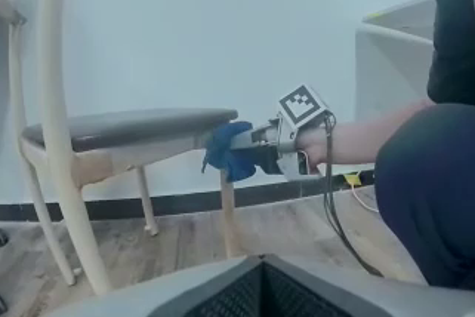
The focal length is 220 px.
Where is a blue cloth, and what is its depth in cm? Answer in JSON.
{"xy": [237, 165], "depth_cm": 42.4}
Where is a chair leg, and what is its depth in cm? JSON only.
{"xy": [151, 227], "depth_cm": 71.0}
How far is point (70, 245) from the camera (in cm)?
61.6
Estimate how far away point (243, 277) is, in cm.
9.1
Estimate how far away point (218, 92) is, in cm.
80.4
